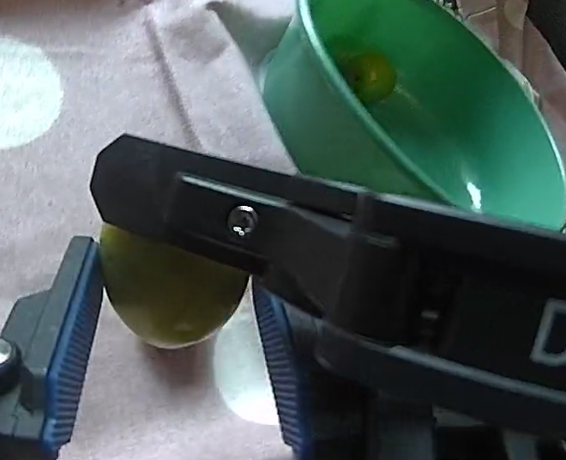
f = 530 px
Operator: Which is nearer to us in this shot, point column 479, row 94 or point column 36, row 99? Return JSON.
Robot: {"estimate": "point column 36, row 99"}
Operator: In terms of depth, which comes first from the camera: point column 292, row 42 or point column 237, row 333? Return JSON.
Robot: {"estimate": "point column 237, row 333"}
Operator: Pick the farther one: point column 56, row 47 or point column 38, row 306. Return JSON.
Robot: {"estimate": "point column 56, row 47"}
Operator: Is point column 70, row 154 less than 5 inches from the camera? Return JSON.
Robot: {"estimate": false}
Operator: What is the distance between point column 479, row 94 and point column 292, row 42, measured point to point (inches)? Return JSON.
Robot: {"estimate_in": 7.0}
